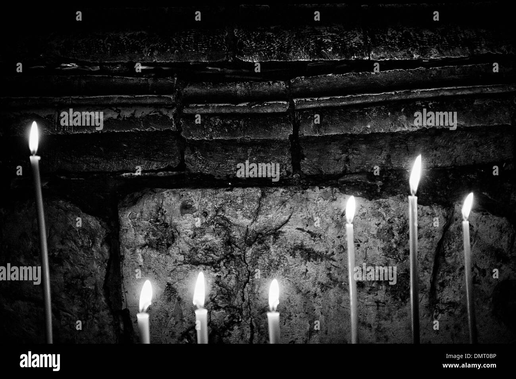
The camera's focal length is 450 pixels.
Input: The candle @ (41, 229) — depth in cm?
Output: Its depth is about 42 centimeters.
